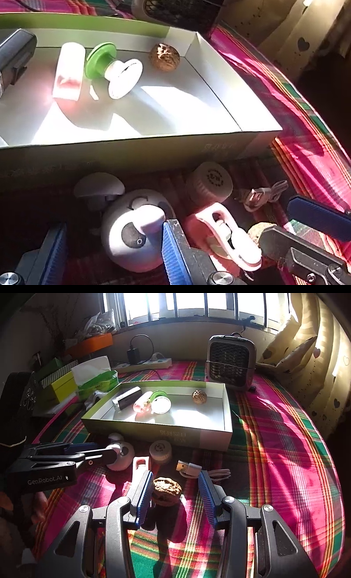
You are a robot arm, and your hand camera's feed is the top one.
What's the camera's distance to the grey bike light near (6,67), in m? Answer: I'd estimate 0.14m.
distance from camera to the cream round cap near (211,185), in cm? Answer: It's about 16cm away.
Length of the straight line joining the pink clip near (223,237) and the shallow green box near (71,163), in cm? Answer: I'd say 9cm.
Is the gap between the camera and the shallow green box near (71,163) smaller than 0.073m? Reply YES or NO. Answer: NO.
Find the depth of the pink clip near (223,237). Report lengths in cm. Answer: That's 14cm.
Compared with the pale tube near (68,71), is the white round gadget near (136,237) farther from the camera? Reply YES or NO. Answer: NO.
